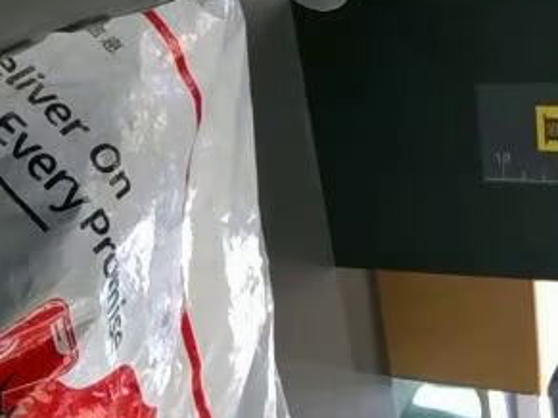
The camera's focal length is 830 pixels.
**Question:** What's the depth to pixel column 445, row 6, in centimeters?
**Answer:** 35 centimeters

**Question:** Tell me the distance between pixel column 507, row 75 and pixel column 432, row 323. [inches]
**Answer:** 8 inches

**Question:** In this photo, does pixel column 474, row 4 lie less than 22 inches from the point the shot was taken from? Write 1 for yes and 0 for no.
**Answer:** 1

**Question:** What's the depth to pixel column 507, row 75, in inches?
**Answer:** 13 inches

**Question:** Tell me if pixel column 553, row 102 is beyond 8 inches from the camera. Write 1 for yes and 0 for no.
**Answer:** 1

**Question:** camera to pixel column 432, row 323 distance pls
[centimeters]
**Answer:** 49 centimeters

